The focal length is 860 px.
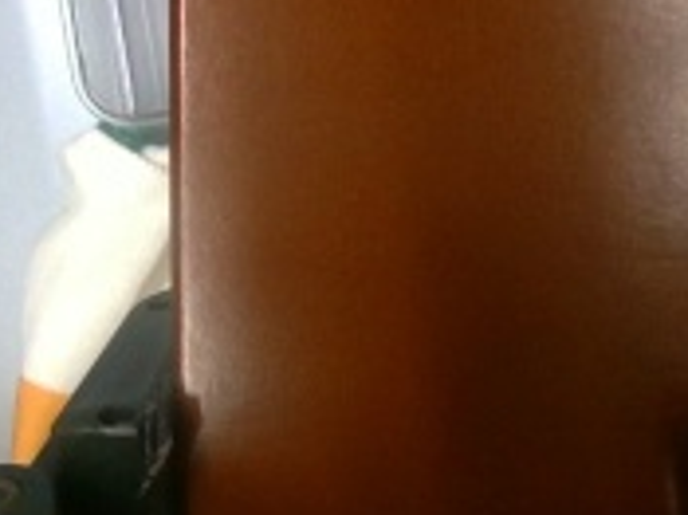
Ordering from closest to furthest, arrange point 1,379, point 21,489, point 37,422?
point 21,489, point 37,422, point 1,379

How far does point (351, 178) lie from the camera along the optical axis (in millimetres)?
77

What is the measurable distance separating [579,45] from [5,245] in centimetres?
20.5

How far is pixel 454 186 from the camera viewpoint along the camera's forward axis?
0.078 m

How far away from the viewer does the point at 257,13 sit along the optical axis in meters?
0.077

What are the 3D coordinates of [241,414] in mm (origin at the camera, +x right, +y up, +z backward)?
(-9, -15, -78)

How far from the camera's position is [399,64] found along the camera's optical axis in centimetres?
7.7

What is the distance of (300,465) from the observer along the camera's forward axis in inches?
3.08

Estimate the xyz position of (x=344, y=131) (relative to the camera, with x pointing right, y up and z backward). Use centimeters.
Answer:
(0.0, 1.1, -7.7)

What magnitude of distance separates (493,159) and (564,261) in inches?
0.44

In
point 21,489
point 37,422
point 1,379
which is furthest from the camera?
point 1,379

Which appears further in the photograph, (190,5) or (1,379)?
(1,379)

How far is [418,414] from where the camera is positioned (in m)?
0.078

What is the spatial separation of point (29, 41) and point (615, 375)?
0.707ft

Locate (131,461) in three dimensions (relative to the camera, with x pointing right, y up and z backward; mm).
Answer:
(-18, -17, -70)

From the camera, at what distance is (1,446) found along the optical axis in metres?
0.243

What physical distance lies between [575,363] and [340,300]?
0.073 feet

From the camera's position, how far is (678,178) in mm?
78

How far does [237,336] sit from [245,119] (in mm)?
19

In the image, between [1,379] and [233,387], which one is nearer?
[233,387]

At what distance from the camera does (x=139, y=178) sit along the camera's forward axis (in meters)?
0.190

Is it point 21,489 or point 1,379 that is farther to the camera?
point 1,379
